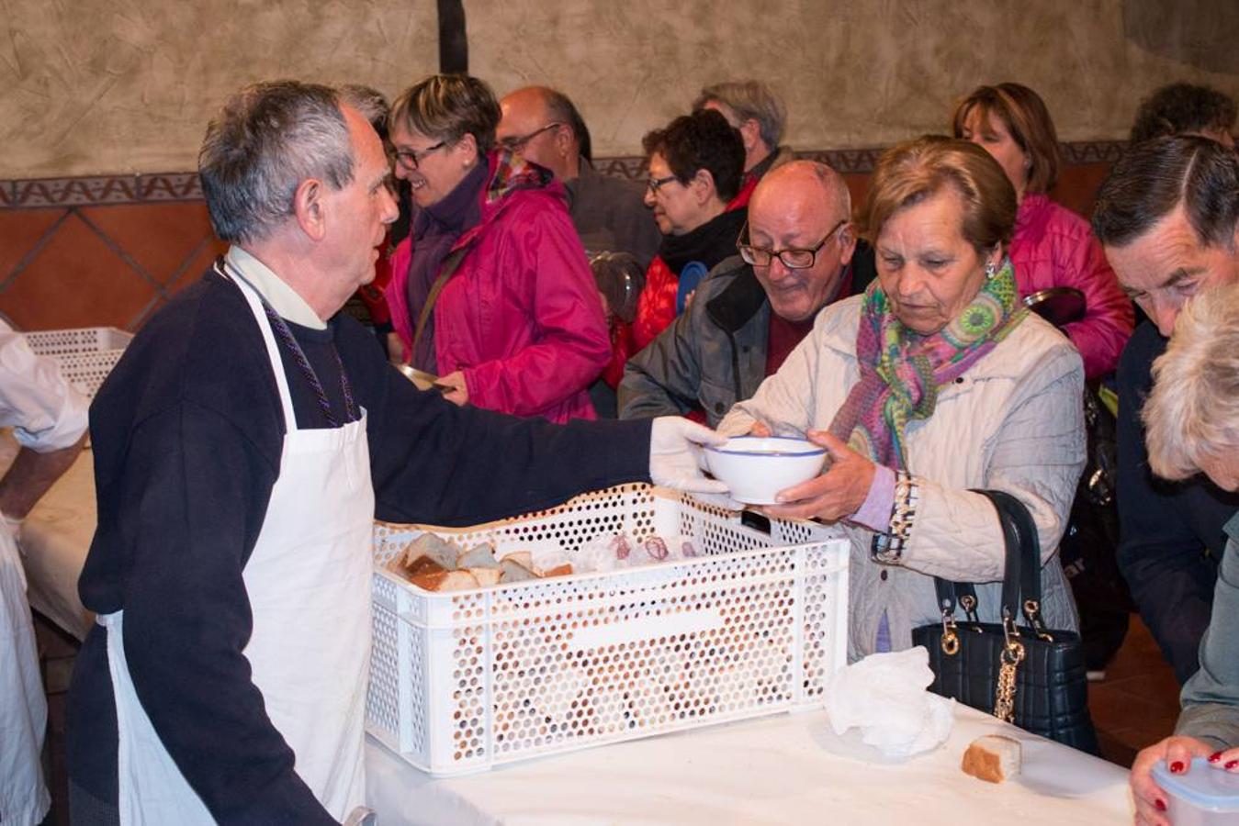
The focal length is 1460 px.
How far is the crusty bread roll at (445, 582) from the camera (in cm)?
196.5
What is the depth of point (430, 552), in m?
2.127
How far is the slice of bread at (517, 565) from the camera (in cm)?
209.8
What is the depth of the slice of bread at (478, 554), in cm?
216.4
